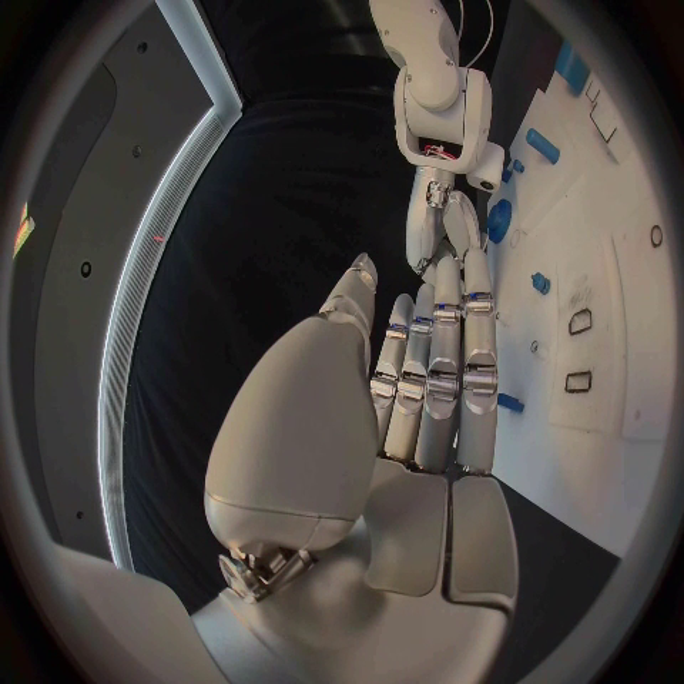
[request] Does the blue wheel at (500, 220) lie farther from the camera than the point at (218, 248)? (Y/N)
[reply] N
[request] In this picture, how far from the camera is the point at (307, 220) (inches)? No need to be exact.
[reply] 29 in
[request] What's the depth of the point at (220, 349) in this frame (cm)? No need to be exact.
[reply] 76 cm
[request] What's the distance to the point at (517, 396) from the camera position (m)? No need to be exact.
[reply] 0.15 m
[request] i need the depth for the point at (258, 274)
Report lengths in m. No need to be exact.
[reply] 0.75 m
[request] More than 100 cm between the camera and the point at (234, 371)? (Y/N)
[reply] N
